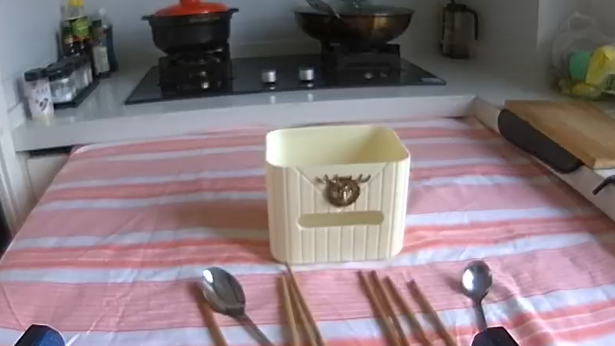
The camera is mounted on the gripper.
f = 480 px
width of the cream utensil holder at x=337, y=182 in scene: 0.155 meters
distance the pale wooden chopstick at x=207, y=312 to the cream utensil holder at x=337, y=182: 0.192 meters
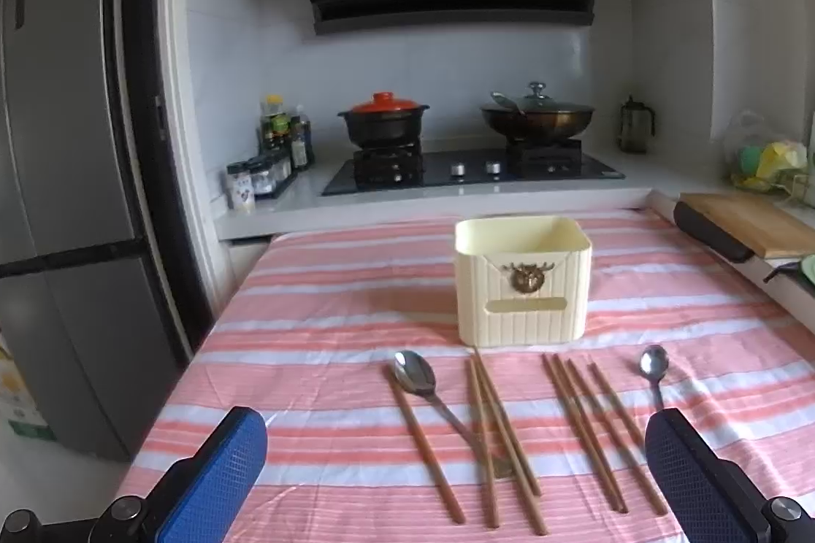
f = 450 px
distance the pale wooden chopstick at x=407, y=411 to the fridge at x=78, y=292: 1.065 meters
